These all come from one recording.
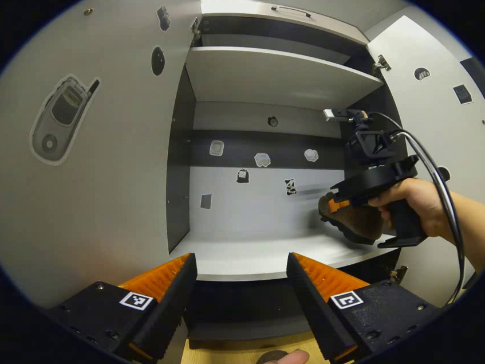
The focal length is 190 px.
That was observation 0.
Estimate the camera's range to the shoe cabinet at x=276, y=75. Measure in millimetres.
361 millimeters.
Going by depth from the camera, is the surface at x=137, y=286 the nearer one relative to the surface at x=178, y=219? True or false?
True.
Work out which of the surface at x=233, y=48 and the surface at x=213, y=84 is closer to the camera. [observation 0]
The surface at x=233, y=48.
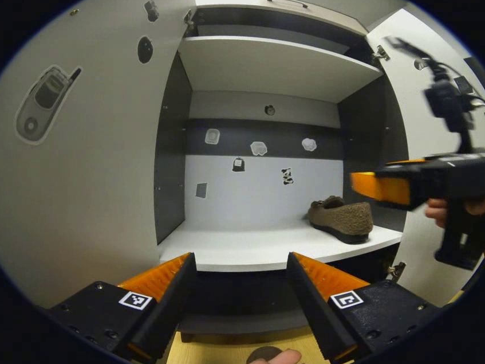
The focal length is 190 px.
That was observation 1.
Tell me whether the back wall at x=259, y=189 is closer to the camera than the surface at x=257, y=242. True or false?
False.
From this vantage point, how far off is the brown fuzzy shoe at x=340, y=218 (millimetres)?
314 millimeters.
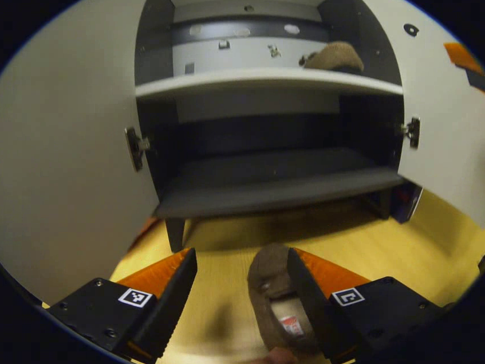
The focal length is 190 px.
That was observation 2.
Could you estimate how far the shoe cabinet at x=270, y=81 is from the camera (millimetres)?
228 millimeters.
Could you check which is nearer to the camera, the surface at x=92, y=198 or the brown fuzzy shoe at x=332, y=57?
The surface at x=92, y=198.
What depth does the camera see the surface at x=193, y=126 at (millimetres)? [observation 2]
471 millimeters.
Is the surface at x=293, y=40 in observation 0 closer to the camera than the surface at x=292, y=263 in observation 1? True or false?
False.
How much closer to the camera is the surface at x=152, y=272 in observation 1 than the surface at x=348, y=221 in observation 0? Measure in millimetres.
202 millimeters.
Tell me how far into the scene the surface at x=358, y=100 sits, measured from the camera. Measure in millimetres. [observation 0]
415 millimeters.
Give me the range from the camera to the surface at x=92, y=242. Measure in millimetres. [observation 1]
94 millimeters.
